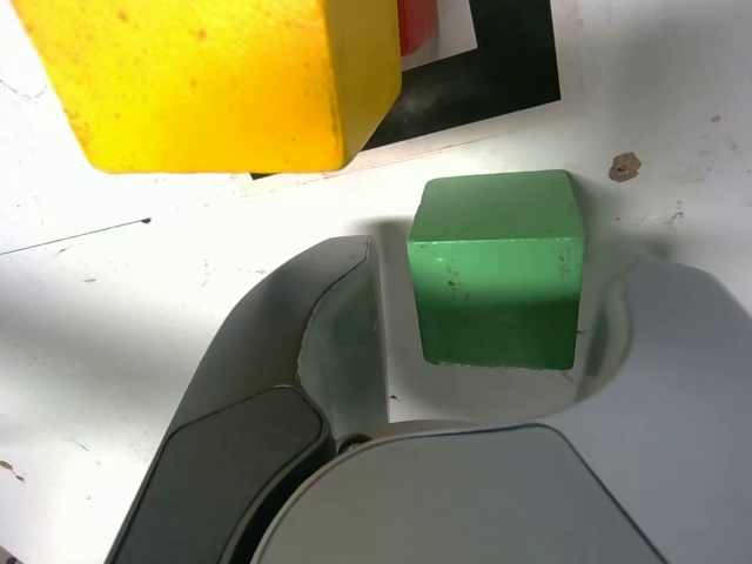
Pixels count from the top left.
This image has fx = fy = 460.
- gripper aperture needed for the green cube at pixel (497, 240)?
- About 3.9 centimeters
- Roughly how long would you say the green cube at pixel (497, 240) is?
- About 5.4 centimeters
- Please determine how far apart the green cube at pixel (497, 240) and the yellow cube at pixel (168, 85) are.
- About 7.3 centimeters
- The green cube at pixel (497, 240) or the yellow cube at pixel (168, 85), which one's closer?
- The yellow cube
